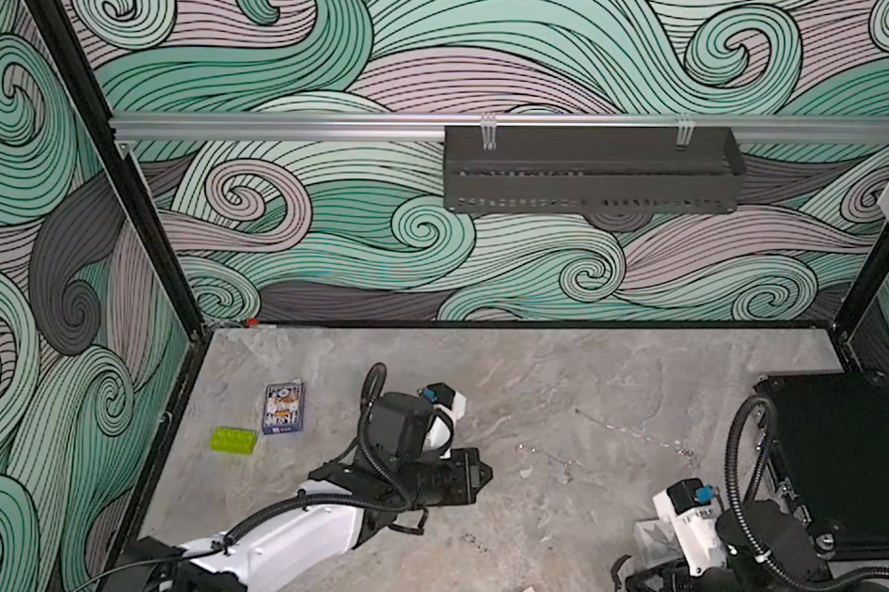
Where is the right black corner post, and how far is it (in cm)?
(864, 285), 118.8 cm
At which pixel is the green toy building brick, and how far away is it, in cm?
(222, 441), 105.4 cm
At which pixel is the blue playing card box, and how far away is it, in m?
(283, 400), 1.105 m
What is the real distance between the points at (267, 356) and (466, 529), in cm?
48.7
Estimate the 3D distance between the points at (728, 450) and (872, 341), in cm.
79.9
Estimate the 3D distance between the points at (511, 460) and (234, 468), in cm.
42.4
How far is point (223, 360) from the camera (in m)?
1.185
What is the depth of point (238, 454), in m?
1.055
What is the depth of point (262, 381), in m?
1.158
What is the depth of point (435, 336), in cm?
122.4
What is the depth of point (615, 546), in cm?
95.6
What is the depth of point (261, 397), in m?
1.125
